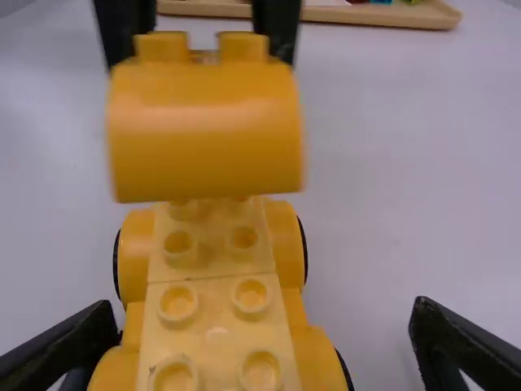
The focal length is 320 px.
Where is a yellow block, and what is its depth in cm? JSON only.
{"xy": [205, 125], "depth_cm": 5.0}
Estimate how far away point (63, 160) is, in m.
0.168
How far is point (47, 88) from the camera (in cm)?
22.6
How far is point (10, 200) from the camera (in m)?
0.145
